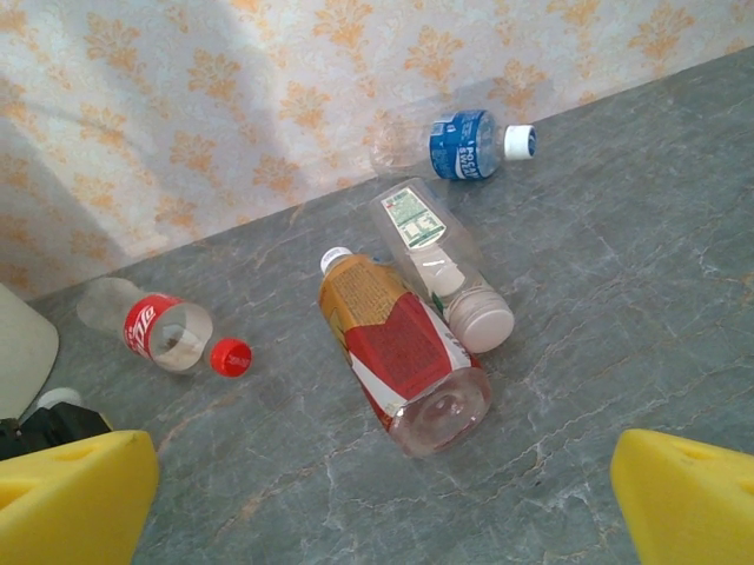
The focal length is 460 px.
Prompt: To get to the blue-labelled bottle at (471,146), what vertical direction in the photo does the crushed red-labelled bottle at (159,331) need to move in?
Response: Up.

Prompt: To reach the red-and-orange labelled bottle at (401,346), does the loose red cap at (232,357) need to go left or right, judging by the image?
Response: Right.

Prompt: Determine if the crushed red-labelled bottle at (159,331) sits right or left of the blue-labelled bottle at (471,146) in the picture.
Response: Left.

